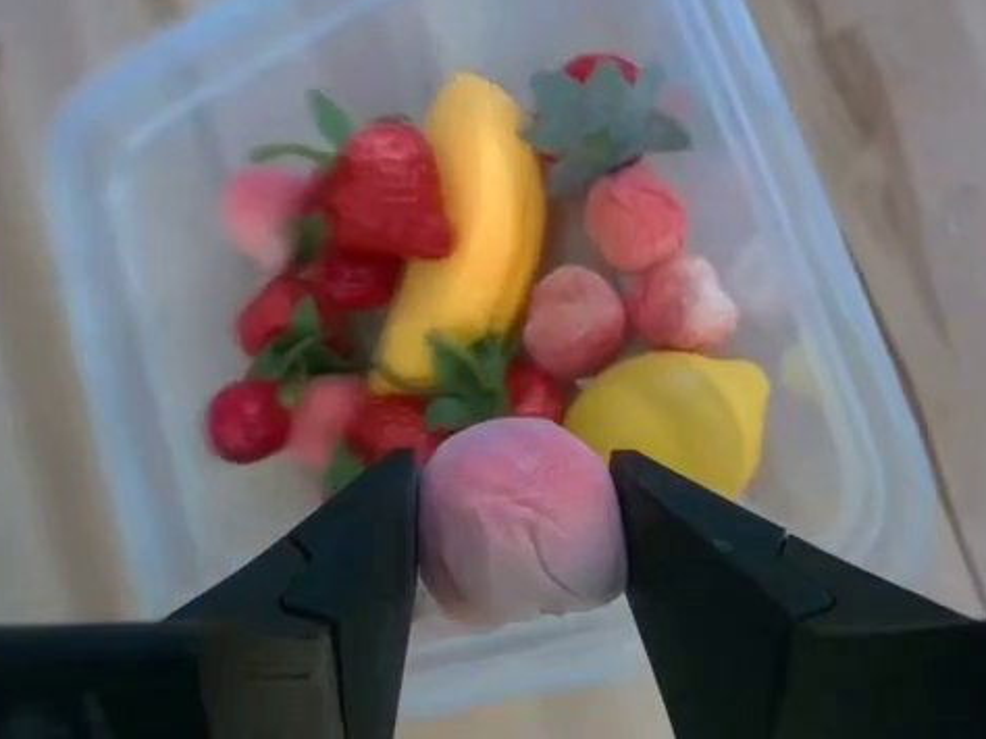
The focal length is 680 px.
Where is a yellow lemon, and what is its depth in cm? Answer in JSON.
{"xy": [670, 404], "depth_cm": 16.2}
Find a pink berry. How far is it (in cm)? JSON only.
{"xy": [575, 334], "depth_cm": 17.3}
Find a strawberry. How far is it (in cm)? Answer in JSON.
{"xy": [246, 413], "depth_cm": 19.7}
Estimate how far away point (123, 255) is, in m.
0.26
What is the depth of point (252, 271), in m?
0.24
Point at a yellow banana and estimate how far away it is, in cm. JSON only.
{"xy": [458, 300], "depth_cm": 17.5}
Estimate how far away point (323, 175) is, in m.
0.19
